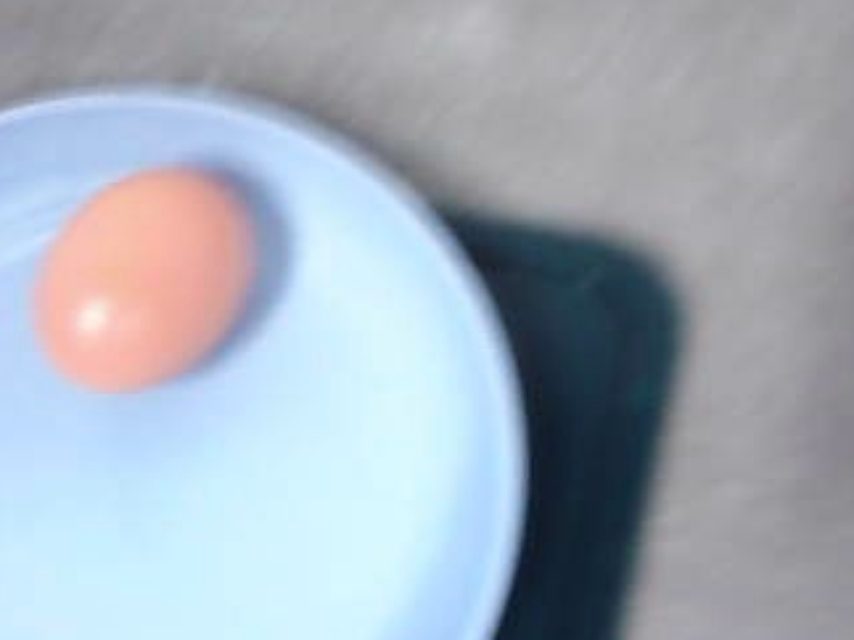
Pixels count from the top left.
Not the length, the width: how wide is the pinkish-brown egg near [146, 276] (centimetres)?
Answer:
5.7 centimetres.
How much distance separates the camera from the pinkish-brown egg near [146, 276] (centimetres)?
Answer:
27.3 centimetres.
